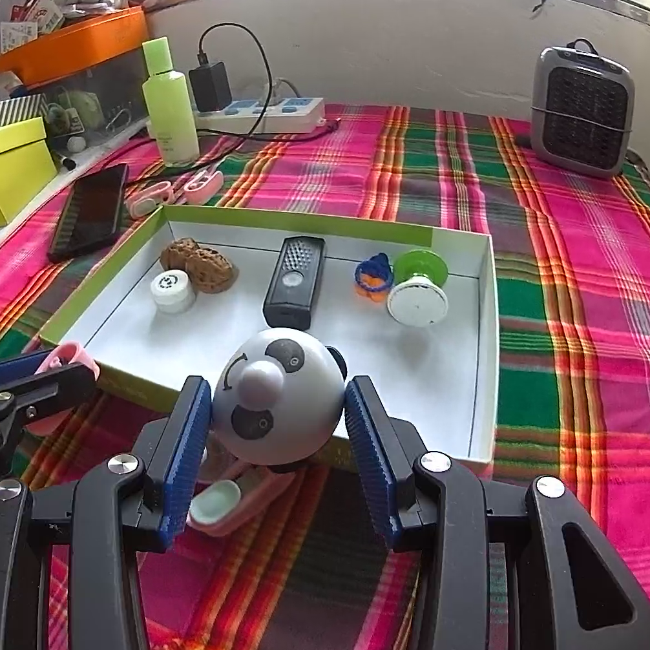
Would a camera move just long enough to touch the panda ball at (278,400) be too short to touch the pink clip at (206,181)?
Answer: yes
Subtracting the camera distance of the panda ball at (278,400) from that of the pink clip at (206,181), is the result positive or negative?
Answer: positive
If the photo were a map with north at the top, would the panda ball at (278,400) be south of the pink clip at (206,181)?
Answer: yes
